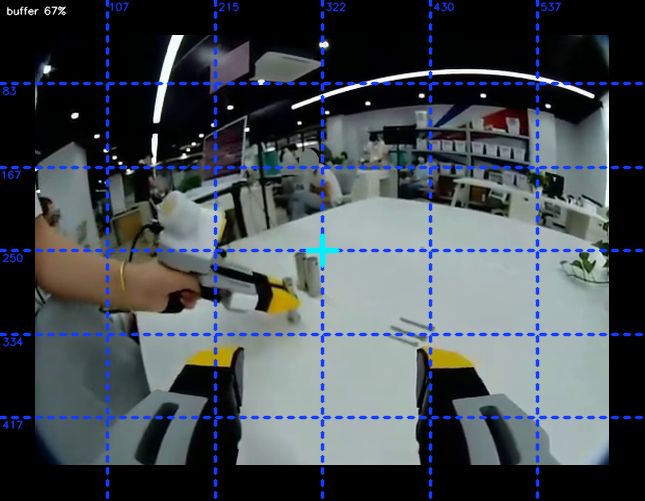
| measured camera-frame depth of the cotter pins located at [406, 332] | 25.8 centimetres. |
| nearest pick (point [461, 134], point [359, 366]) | Point [359, 366]. |
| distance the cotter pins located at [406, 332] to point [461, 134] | 556.7 centimetres. |
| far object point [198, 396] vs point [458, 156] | Point [458, 156]. |
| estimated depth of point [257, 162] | 198.8 centimetres. |
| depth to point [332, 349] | 24.7 centimetres. |
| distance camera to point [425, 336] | 24.6 centimetres. |
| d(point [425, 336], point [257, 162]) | 214.3 centimetres. |
